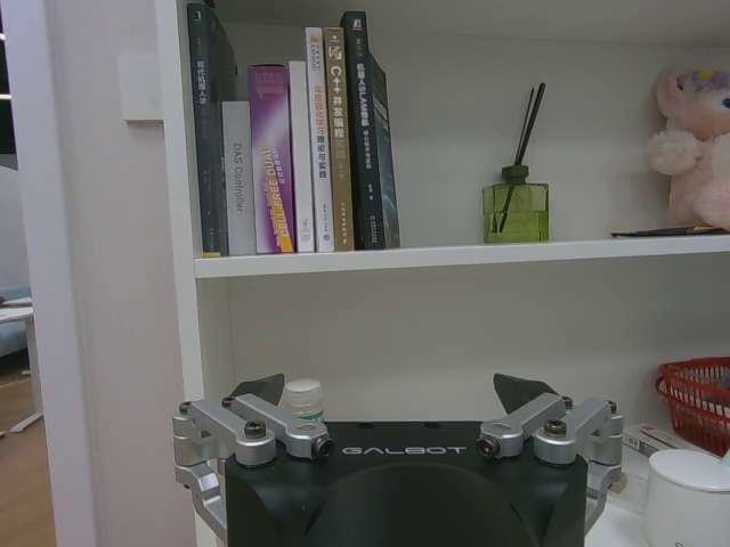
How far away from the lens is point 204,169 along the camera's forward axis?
1.534 feet

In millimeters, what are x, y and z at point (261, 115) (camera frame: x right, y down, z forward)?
(-113, -176, 480)

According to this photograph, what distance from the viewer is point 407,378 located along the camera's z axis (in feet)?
2.354

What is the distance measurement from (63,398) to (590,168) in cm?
88.6

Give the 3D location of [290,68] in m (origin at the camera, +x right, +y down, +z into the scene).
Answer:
(-0.078, -0.214, 0.453)

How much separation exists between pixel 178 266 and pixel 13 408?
147.39 inches

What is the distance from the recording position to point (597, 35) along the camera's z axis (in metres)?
0.706

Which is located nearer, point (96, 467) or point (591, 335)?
point (96, 467)

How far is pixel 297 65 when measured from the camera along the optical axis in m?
0.429

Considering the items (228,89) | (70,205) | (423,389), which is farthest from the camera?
(423,389)

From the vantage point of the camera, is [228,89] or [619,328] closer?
[228,89]

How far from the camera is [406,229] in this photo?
2.281ft

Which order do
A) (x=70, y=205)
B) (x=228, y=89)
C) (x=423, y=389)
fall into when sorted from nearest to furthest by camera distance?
(x=228, y=89)
(x=70, y=205)
(x=423, y=389)

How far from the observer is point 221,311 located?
584 millimetres

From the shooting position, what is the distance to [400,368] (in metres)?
0.714

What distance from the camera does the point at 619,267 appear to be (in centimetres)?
76.3

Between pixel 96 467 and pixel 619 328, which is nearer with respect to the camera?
pixel 96 467

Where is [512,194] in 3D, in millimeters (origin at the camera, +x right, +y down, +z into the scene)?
(223, -130, 687)

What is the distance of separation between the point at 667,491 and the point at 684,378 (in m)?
0.332

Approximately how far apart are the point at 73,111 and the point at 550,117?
71.1 centimetres

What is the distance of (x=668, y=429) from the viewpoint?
79.5 centimetres

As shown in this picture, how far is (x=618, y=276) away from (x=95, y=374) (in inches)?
33.47

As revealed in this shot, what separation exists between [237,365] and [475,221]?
16.88 inches
